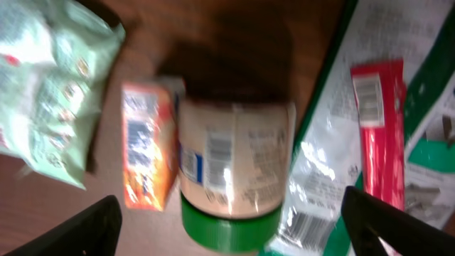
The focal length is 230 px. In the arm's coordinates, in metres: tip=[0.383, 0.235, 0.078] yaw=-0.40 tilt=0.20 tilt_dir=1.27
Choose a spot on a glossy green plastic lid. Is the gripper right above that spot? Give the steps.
Glossy green plastic lid: pixel (228, 235)
Where the gripper would land: (225, 189)
Error right in the picture ≈ 0.002 m
Error up in the picture ≈ -0.028 m
Picture right, in the arm's axes = (cos(yaw), sin(yaw)) = (cos(-0.40), sin(-0.40)) = (0.921, -0.389)
Picture up, in the arm's axes = (-sin(yaw), cos(yaw)) = (0.389, 0.921)
Move = error right × picture right + error up × picture up = 0.002 × (0.921, -0.389) + (-0.028) × (0.389, 0.921) = (-0.009, -0.027) m
Goal = tip + move = (0.383, 0.235) + (-0.009, -0.027) = (0.374, 0.208) m
Length of the move = √((-0.009)² + (-0.027)²) = 0.028 m
Lined up (within 0.02 m)? 0.028 ≥ 0.02, so no
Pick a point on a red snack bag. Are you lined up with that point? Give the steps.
Red snack bag: pixel (379, 87)
Where the gripper would land: (225, 189)
Error right in the picture ≈ 0.097 m
Error up in the picture ≈ 0.048 m
Picture right, in the arm's axes = (cos(yaw), sin(yaw)) = (cos(-0.40), sin(-0.40)) = (0.921, -0.389)
Picture up, in the arm's axes = (-sin(yaw), cos(yaw)) = (0.389, 0.921)
Move = error right × picture right + error up × picture up = 0.097 × (0.921, -0.389) + 0.048 × (0.389, 0.921) = (0.108, 0.006) m
Goal = tip + move = (0.383, 0.235) + (0.108, 0.006) = (0.491, 0.241) m
Length of the move = √(0.108² + 0.006²) = 0.108 m
Lined up (within 0.02 m)? 0.108 ≥ 0.02, so no
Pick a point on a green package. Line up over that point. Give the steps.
Green package: pixel (62, 35)
Where the gripper would land: (225, 189)
Error right in the picture ≈ -0.098 m
Error up in the picture ≈ 0.077 m
Picture right, in the arm's axes = (cos(yaw), sin(yaw)) = (cos(-0.40), sin(-0.40)) = (0.921, -0.389)
Picture up, in the arm's axes = (-sin(yaw), cos(yaw)) = (0.389, 0.921)
Move = error right × picture right + error up × picture up = -0.098 × (0.921, -0.389) + 0.077 × (0.389, 0.921) = (-0.060, 0.109) m
Goal = tip + move = (0.383, 0.235) + (-0.060, 0.109) = (0.323, 0.344) m
Length of the move = √((-0.060)² + 0.109²) = 0.124 m
Lined up before moving (within 0.02 m)? 0.124 ≥ 0.02, so no
